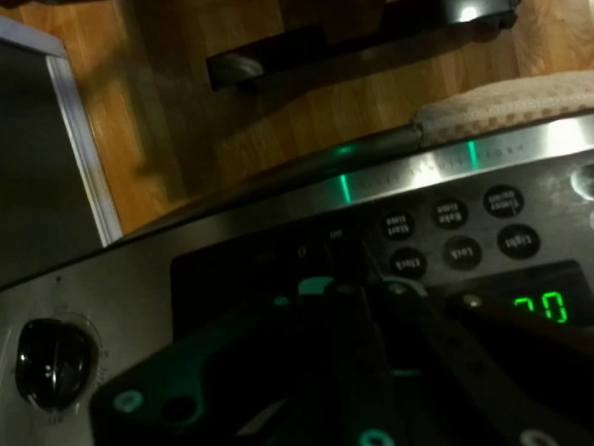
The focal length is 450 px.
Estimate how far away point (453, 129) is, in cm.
36.3
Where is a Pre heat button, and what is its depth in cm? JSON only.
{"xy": [502, 200], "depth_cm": 22.3}
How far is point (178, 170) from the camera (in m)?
1.16
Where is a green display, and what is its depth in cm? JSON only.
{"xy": [551, 304], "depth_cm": 20.1}
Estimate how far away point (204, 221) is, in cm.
26.8
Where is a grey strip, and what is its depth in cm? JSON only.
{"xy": [78, 129], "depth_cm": 113.7}
